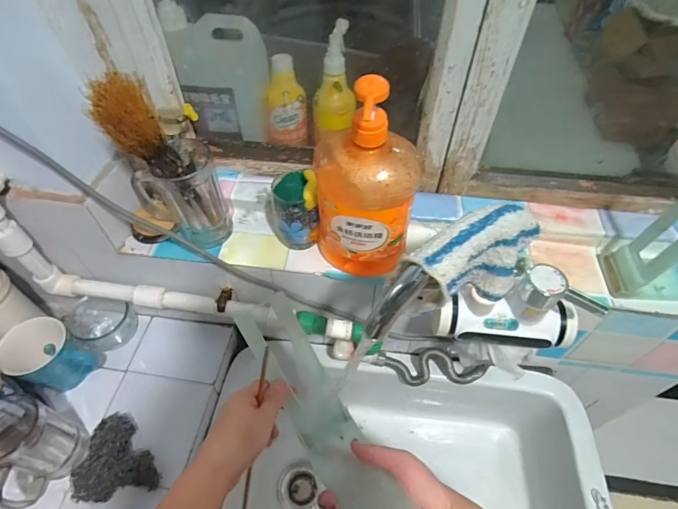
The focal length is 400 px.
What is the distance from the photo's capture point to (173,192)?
0.517 meters

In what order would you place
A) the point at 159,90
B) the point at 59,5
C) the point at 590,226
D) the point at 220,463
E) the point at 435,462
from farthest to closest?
the point at 435,462 → the point at 590,226 → the point at 159,90 → the point at 59,5 → the point at 220,463

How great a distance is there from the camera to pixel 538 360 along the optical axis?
2.311 ft

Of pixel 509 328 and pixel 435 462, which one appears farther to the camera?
pixel 435 462

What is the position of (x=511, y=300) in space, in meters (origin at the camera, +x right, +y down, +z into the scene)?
(0.215, 0.058, 0.502)

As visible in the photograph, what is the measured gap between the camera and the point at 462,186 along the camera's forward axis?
0.602 m

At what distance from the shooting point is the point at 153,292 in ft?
1.986

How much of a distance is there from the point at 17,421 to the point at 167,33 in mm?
568

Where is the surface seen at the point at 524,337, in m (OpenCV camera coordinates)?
(0.231, 0.104, 0.502)

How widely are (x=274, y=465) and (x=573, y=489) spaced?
1.663ft

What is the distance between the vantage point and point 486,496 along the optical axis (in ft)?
2.466

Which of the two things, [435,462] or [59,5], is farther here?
[435,462]

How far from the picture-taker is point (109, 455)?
547 millimetres

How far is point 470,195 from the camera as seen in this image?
0.607 meters

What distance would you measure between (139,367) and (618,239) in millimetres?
775

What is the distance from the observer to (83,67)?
1.550ft

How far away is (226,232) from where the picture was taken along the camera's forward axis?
59.3 centimetres

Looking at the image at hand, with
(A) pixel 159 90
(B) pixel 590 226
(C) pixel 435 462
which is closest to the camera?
(A) pixel 159 90

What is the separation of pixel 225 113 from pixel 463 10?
0.359 meters

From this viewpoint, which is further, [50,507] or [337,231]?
[50,507]

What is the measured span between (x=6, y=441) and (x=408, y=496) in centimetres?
52.1

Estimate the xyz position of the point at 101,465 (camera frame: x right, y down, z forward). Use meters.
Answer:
(-0.318, 0.283, 0.538)

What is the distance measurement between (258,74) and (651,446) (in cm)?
167.9
